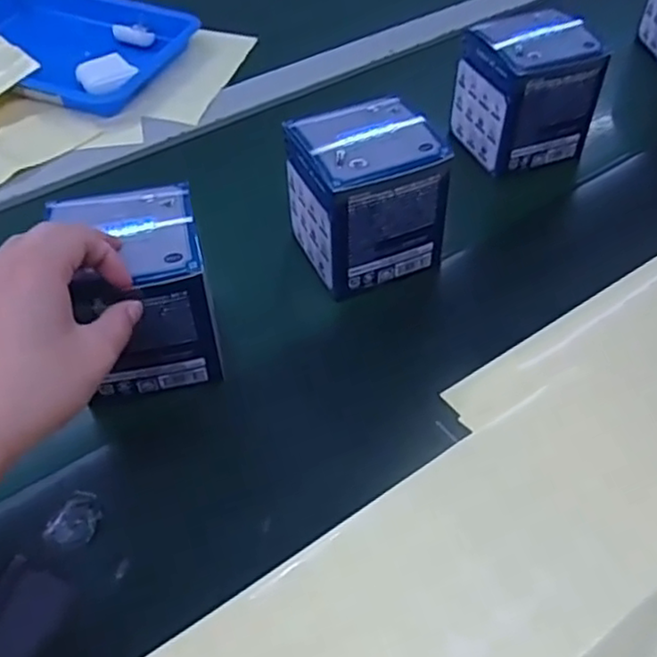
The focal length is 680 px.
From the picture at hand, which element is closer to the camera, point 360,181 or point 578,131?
point 360,181

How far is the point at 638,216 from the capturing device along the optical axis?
74.4cm

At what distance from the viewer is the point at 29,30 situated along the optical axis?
26.19 inches

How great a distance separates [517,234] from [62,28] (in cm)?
48.2

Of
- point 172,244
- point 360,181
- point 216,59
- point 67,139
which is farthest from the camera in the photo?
point 216,59

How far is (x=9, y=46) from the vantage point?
613mm

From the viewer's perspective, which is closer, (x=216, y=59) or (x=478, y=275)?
(x=478, y=275)

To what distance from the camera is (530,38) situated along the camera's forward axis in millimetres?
499

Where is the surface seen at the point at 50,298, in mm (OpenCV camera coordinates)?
(-111, -12, 274)

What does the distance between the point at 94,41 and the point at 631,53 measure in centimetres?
54.7

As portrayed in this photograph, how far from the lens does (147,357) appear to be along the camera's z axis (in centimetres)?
38.7

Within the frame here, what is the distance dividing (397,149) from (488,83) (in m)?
0.152

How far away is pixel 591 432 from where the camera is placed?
0.379 meters

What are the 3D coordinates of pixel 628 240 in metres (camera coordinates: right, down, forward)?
(0.331, -0.098, 0.756)

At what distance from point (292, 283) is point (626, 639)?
388mm

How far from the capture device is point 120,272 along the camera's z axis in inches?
13.00

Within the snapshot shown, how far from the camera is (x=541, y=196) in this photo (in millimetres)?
576

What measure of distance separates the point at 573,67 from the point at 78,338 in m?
0.406

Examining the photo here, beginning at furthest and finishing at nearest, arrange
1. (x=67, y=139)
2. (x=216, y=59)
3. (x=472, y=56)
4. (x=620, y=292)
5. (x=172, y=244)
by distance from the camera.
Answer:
(x=216, y=59)
(x=67, y=139)
(x=472, y=56)
(x=620, y=292)
(x=172, y=244)

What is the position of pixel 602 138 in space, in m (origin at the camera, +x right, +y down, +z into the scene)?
(0.310, -0.215, 0.775)

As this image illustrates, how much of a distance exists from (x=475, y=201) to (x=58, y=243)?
36.2cm

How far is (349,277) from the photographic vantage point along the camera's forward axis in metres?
0.450

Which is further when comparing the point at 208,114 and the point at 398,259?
the point at 208,114
